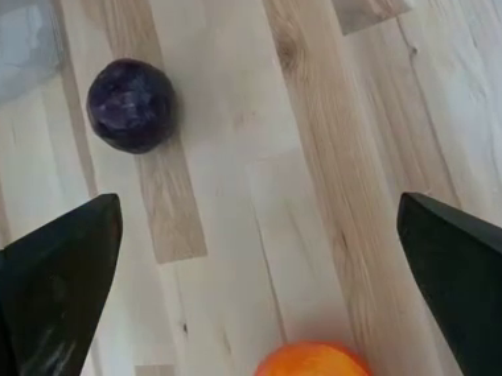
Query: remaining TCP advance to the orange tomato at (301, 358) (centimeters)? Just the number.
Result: 7.9
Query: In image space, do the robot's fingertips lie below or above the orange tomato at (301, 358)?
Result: above
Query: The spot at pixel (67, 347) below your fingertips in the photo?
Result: yes
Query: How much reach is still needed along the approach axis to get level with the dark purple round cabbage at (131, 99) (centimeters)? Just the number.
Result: 17.5
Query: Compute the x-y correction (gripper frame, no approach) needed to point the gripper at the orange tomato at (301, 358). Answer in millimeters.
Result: right 33, then down 135
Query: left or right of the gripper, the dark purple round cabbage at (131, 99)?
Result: left
